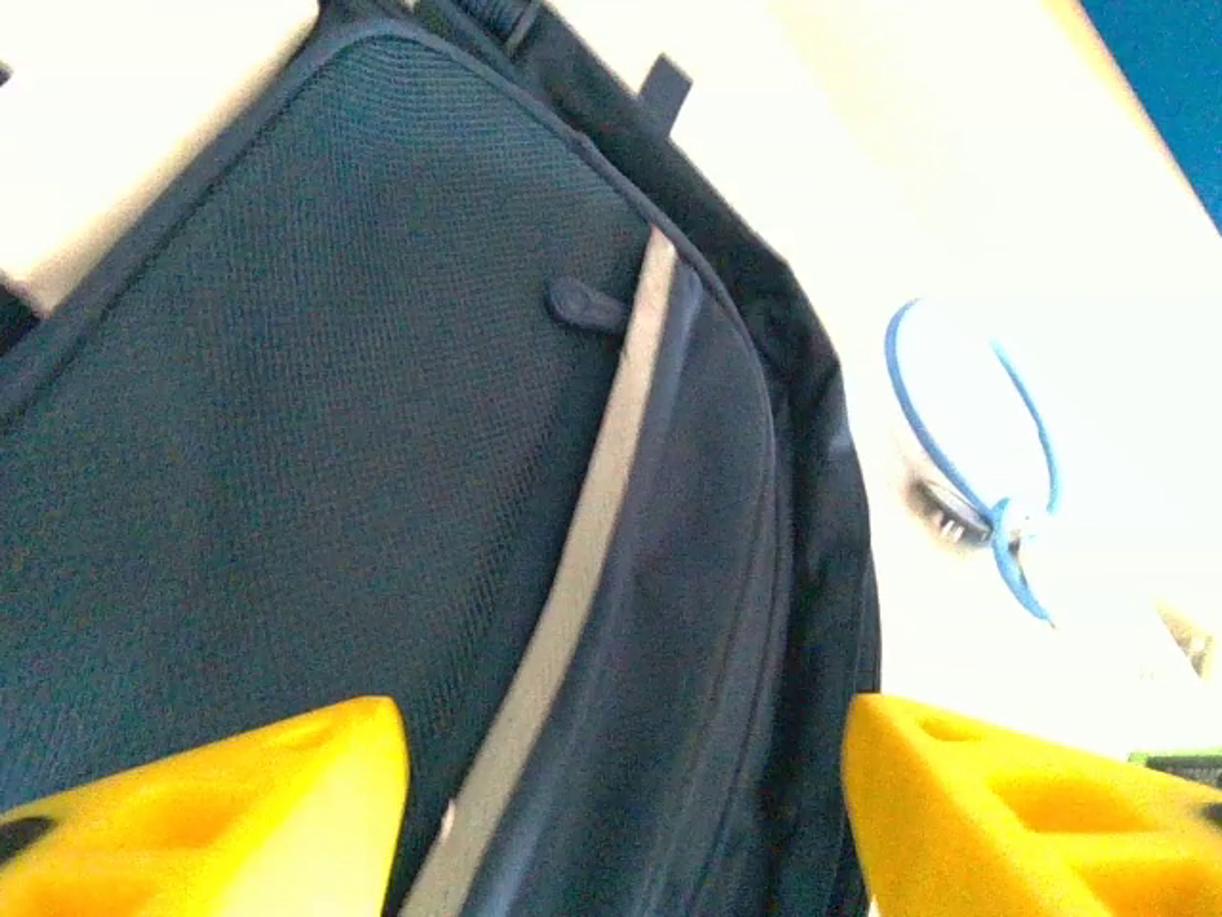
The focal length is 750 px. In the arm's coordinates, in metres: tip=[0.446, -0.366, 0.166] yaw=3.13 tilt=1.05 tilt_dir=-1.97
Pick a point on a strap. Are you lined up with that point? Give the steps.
Strap: pixel (447, 874)
Going straight down, the gripper lands at: (422, 768)
Error right in the picture ~ 0.006 m
Error up in the picture ~ -0.019 m
Picture right, in the arm's axes = (cos(yaw), sin(yaw)) = (cos(3.13), sin(3.13)) = (-1.000, 0.012)
Picture up, in the arm's axes = (-sin(yaw), cos(yaw)) = (-0.012, -1.000)
Move = error right * picture right + error up * picture up = 0.006 * (-1.000, 0.012) + (-0.019) * (-0.012, -1.000) = (-0.006, 0.019) m
Target = tip + move = (0.446, -0.366) + (-0.006, 0.019) = (0.440, -0.347) m
Length of the move = sqrt((-0.006)**2 + 0.019**2) = 0.01992 m
Lined up (within 0.02 m)? 0.01992 < 0.02, so yes
